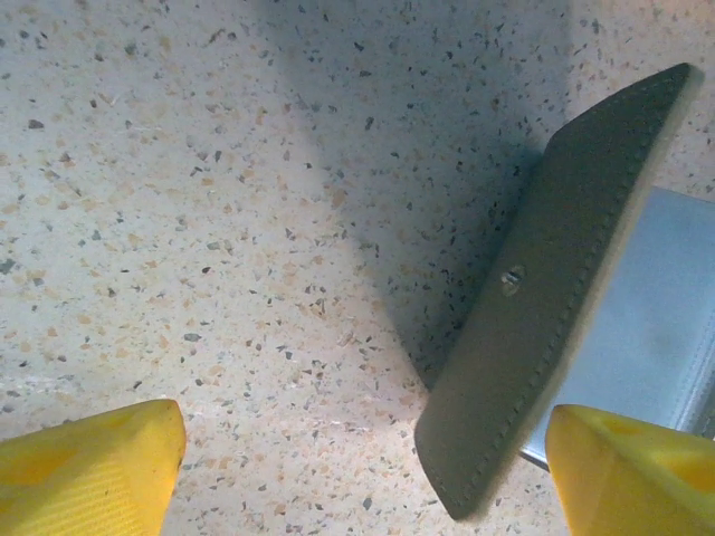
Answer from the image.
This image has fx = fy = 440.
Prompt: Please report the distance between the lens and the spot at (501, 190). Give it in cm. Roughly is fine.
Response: The camera sees the spot at (501, 190) at a depth of 15cm.

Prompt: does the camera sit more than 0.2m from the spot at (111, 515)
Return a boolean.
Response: False

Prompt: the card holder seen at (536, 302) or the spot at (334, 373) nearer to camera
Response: When the card holder seen at (536, 302) and the spot at (334, 373) are compared by distance to the camera, the closer is the card holder seen at (536, 302).

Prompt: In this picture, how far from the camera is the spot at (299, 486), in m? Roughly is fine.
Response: The z-distance from the camera to the spot at (299, 486) is 0.15m.

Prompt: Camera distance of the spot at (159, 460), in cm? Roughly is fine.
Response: The camera is separated from the spot at (159, 460) by 8cm.

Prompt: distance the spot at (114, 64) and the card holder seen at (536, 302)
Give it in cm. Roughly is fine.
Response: Taking depth into account, the spot at (114, 64) and the card holder seen at (536, 302) are 12cm apart.

